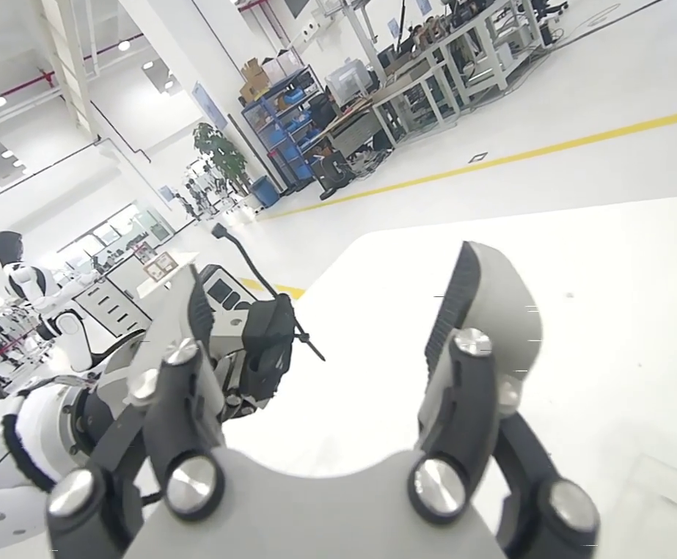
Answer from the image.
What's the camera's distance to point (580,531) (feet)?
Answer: 0.2 feet.
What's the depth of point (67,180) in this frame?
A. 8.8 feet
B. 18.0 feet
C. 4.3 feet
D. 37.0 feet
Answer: B
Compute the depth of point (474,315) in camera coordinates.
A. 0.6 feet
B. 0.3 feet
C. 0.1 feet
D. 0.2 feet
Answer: B
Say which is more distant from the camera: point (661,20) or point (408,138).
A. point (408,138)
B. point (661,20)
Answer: A
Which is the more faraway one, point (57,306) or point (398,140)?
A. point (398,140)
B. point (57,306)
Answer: A
